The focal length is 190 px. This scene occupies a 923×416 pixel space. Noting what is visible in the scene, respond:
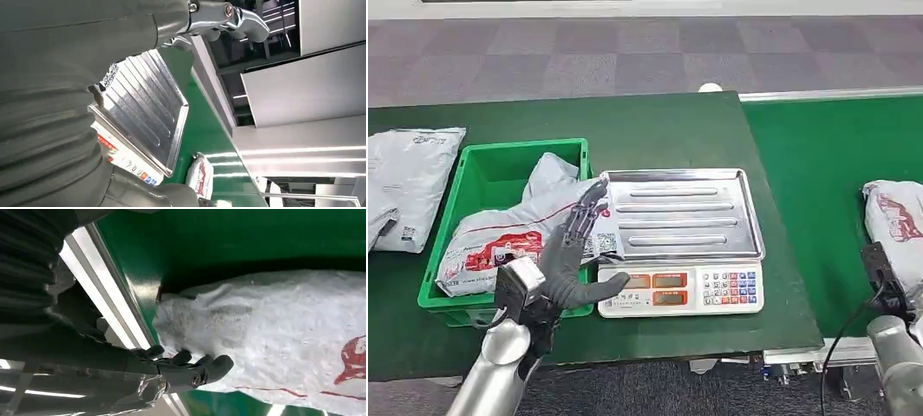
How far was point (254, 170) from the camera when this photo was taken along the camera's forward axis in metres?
2.313
